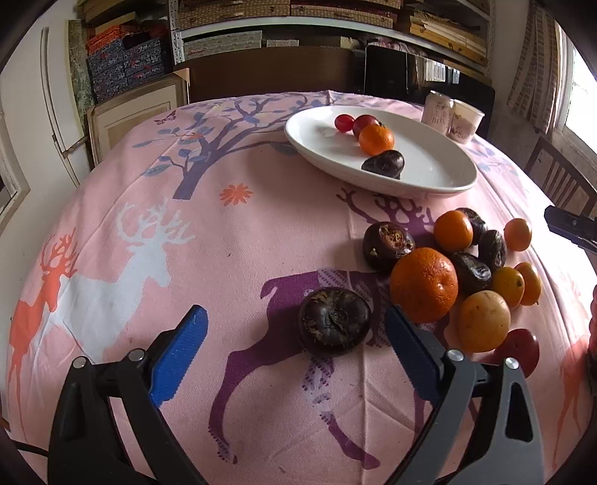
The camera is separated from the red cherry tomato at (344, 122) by 294 mm.
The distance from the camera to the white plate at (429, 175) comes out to 240 mm.
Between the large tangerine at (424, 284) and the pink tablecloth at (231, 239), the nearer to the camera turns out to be the large tangerine.
